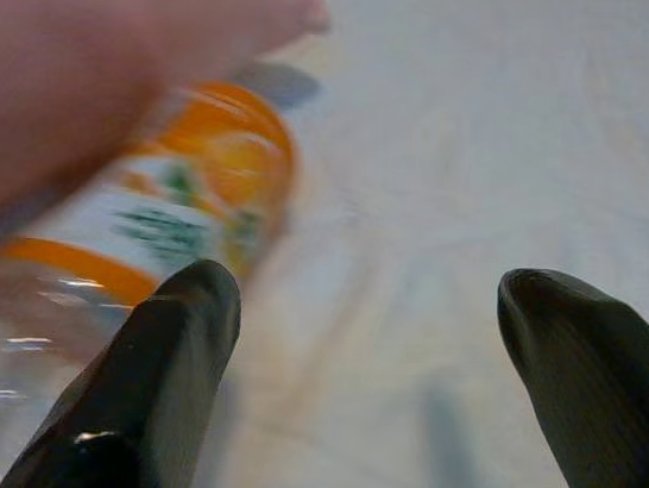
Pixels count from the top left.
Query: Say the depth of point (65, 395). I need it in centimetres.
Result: 6.4 cm or so.
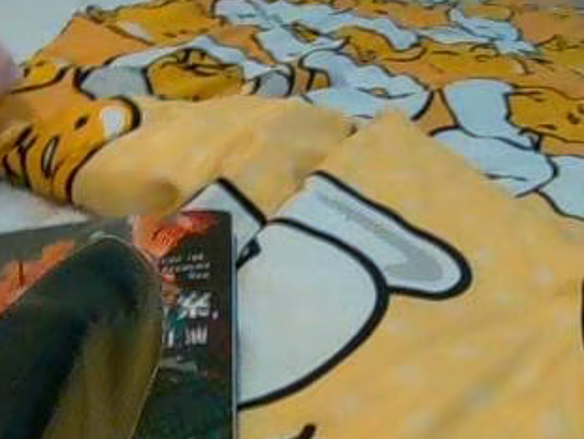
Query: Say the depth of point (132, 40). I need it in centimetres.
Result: 72.6 cm or so.
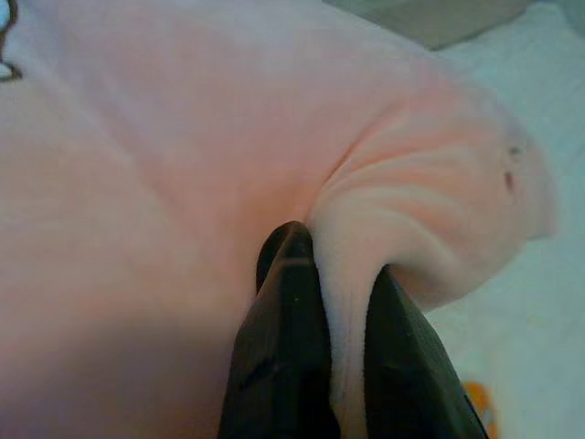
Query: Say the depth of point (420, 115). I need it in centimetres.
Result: 12.4 cm or so.
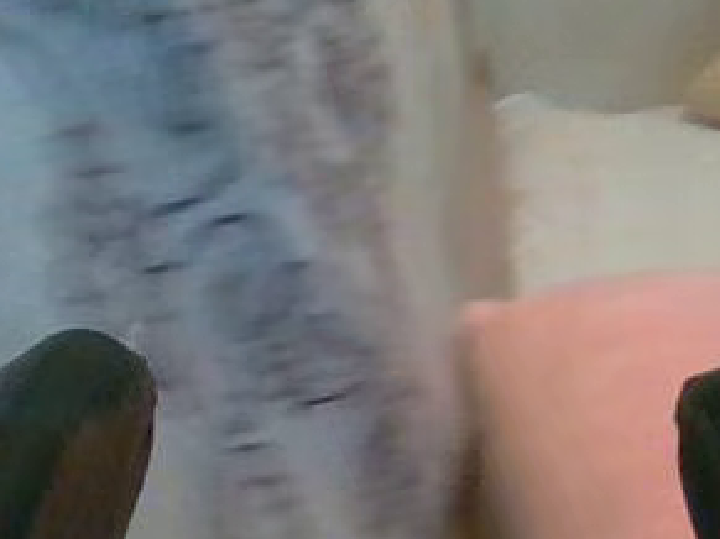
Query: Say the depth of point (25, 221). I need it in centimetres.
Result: 12.9 cm or so.
